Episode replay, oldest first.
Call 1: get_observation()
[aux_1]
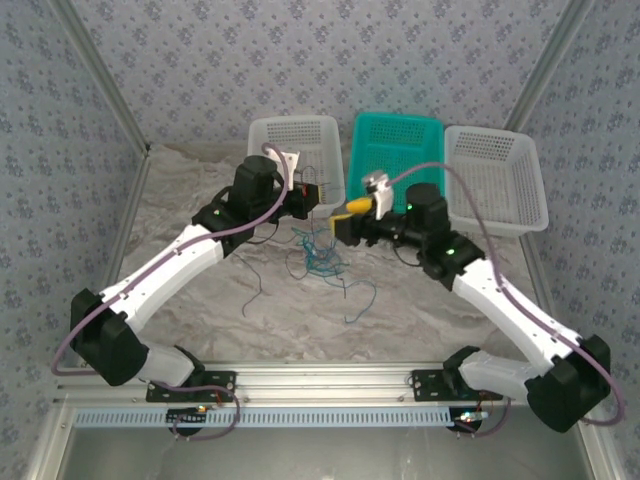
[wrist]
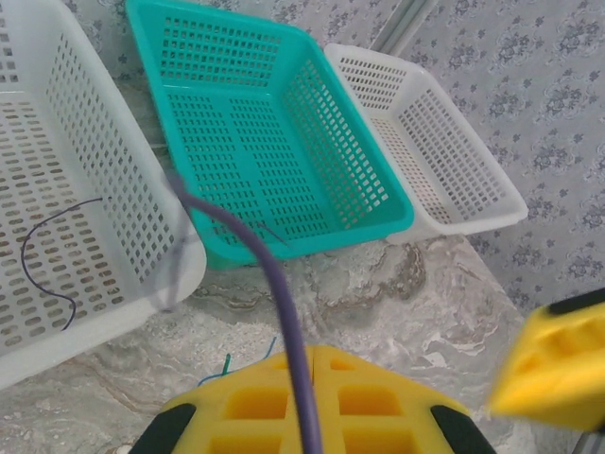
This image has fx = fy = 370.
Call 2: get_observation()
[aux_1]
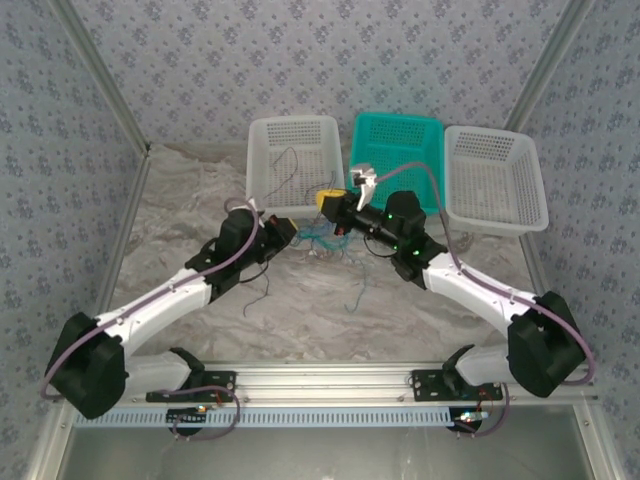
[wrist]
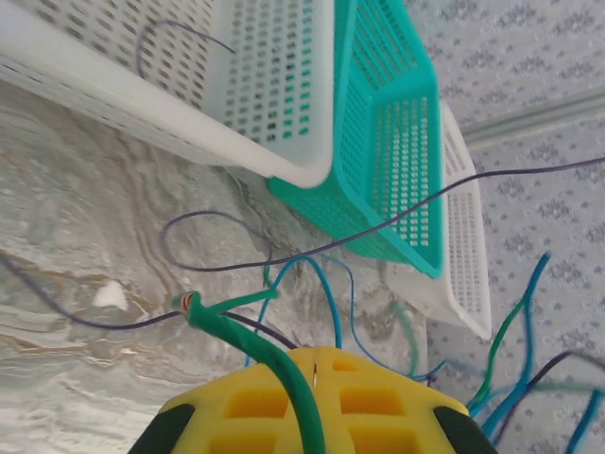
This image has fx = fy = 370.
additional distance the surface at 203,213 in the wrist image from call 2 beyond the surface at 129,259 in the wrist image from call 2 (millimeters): 56
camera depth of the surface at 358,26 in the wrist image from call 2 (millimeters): 507
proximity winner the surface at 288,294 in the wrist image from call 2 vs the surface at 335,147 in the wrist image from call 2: surface at 335,147 in the wrist image from call 2
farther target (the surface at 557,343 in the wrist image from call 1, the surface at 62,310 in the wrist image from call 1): surface at 62,310 in the wrist image from call 1
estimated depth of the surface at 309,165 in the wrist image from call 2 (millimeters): 256
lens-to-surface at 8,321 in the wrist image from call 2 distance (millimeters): 190
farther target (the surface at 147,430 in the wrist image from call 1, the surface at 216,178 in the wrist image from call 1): surface at 216,178 in the wrist image from call 1
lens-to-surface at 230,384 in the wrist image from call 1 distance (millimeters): 71
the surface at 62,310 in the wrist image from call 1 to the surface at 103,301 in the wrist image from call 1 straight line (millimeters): 31
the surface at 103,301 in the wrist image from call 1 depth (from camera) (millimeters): 330
